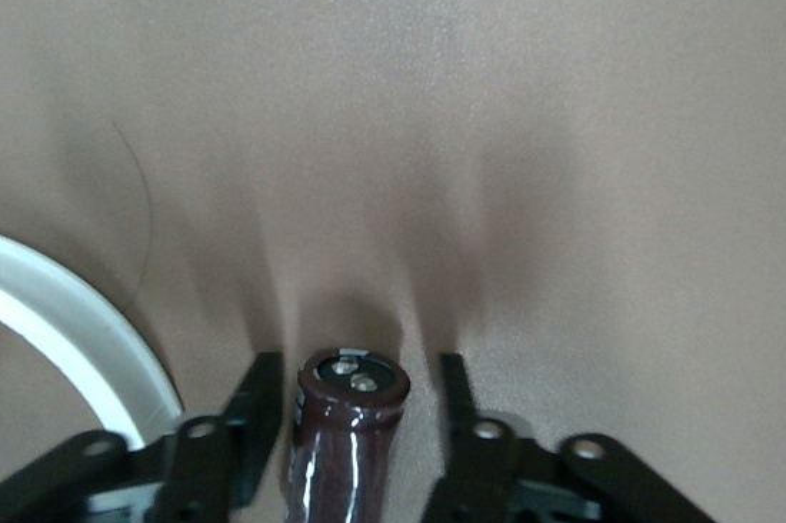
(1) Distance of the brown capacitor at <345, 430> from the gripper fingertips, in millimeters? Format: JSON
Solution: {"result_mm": 32}
